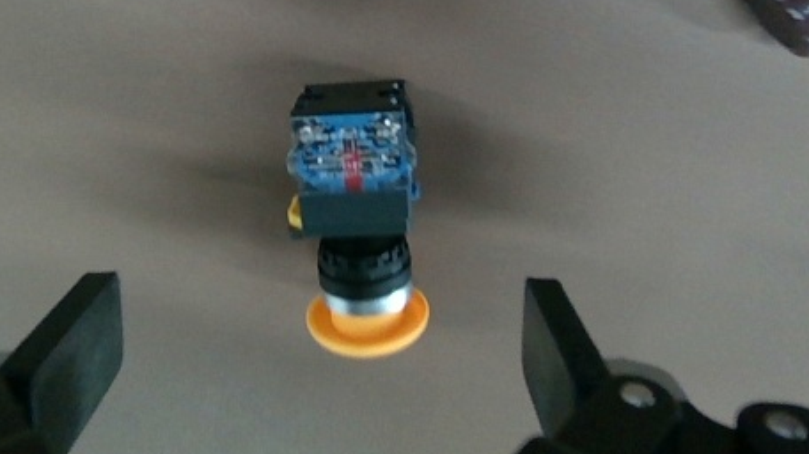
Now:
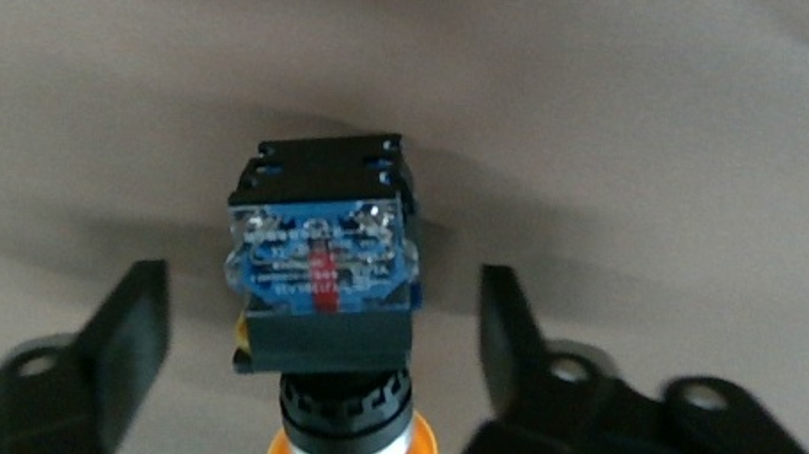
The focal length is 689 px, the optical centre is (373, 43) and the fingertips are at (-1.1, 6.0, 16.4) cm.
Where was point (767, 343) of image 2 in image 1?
[668, 238]
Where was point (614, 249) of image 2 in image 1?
[556, 163]
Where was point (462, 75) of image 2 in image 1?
[445, 37]
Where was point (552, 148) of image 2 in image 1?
[510, 89]
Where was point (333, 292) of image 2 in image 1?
[359, 178]
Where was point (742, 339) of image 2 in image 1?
[650, 235]
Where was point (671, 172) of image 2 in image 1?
[594, 107]
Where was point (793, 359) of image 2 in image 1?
[688, 250]
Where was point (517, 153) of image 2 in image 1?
[485, 93]
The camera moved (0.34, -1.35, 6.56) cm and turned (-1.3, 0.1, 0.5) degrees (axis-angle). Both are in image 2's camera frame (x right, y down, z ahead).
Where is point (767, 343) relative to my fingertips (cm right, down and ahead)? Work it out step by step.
Same point in image 1: (668, 238)
Lens distortion: small
Without the rotation = (668, 238) rotated by (1.3, -0.1, -0.5) degrees = (666, 219)
Disparity in y = 219 − 343 = -124 px
Pixels from centre = 219 − 43 = 176 px
Depth = (focal length × move down − pixels from centre × move ahead) / disparity = (689 × (-1.35) − 176 × 6.56) / (-124) = (-930.15 − 1154.56) / (-124) = -2084.71 / (-124) = 16.8 cm
Right of the camera = (x − centre x) × depth / focal length = (767 − 373) × 16.8 / 689 = 9.6 cm
Down from the camera = (y − centre y) × depth / focal length = (343 − 43) × 16.8 / 689 = 7.3 cm
From the fingertips = (right, down, depth) − fingertips = (9.6, 7.3, 16.8) − (-1.1, 6.0, 16.4) = (10.7, 1.3, 0.4) cm
Would closing now pinch that exact spot? no
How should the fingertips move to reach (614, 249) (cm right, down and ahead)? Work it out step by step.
Same point in image 1: (556, 163)
Lens distortion: small
Without the rotation = (556, 163) rotated by (1.3, -0.1, -0.5) degrees = (555, 145)
Disparity in y = 145 − 249 = -104 px
Pixels from centre = 145 − 43 = 102 px
Depth = (focal length × move down − pixels from centre × move ahead) / disparity = (689 × (-1.35) − 102 × 6.56) / (-104) = (-930.15 − 669.12) / (-104) = -1599.27 / (-104) = 15.4 cm
Right of the camera = (x − centre x) × depth / focal length = (614 − 373) × 15.4 / 689 = 5.4 cm
Down from the camera = (y − centre y) × depth / focal length = (249 − 43) × 15.4 / 689 = 4.6 cm
From the fingertips = (right, down, depth) − fingertips = (5.4, 4.6, 15.4) − (-1.1, 6.0, 16.4) = (6.5, -1.4, -1.0) cm
Would closing now pinch that exact spot? no
